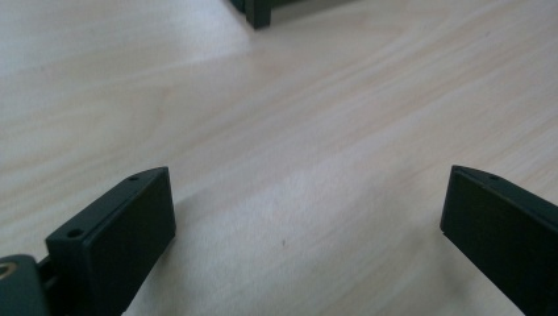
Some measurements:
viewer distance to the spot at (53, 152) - 11.7 centimetres
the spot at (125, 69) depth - 16.0 centimetres
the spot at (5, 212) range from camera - 11.2 centimetres
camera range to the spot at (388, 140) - 15.0 centimetres
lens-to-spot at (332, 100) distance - 16.0 centimetres
